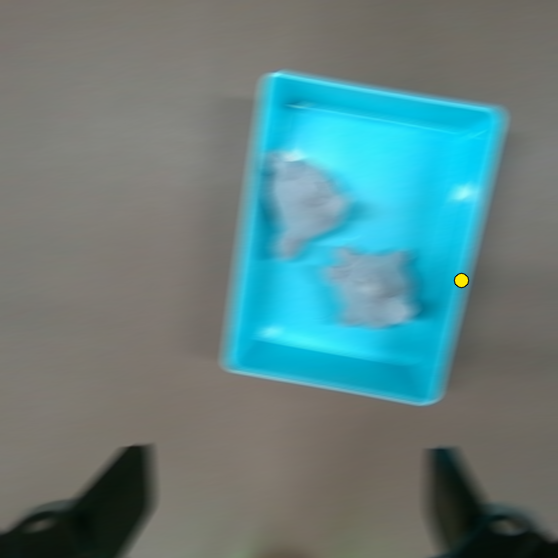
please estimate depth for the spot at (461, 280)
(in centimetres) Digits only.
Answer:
50.9
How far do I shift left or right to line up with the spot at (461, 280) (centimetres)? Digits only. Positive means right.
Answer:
16.4
